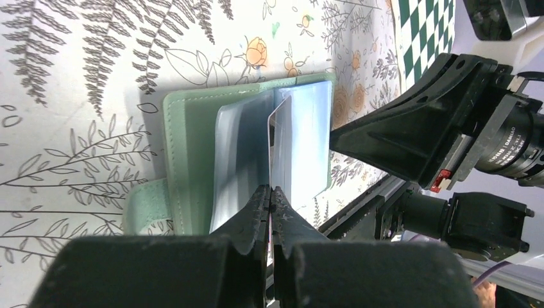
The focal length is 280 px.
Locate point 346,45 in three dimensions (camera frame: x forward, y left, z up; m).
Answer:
(0.250, -0.066, 0.101)

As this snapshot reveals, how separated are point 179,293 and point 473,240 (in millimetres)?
434

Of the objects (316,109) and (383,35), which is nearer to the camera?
(316,109)

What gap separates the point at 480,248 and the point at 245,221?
1.277ft

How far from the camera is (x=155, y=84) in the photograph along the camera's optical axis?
0.409 feet

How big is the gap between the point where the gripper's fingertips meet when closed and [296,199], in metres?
0.06

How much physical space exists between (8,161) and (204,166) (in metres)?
0.07

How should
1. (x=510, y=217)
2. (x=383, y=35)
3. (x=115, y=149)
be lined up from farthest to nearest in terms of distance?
1. (x=510, y=217)
2. (x=383, y=35)
3. (x=115, y=149)

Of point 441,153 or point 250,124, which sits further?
point 441,153

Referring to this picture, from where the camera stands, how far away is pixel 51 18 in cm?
9.4

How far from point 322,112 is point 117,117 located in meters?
0.14

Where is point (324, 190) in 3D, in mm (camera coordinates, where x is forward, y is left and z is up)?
(257, -48, -31)

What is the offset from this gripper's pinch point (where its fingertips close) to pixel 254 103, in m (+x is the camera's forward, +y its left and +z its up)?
(0.005, 0.008, 0.049)

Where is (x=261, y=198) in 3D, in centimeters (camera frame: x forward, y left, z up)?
(11.8, 0.5, -1.8)

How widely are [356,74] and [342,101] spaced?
0.04 metres

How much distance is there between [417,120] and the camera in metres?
0.21

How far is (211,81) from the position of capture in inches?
5.80

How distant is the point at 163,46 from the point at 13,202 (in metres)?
0.08

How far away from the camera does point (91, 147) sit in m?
0.11

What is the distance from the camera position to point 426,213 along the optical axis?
1.338 feet

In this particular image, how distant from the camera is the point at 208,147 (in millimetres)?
144

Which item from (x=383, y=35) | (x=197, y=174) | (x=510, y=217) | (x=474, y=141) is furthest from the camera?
(x=510, y=217)

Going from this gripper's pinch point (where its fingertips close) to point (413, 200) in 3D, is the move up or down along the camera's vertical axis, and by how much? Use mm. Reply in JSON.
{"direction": "down", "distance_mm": 49}

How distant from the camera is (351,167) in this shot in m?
0.30

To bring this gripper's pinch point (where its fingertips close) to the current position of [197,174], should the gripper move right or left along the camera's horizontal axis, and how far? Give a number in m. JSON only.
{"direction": "left", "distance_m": 0.036}

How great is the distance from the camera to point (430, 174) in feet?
0.69

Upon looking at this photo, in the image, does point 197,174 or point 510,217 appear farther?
point 510,217
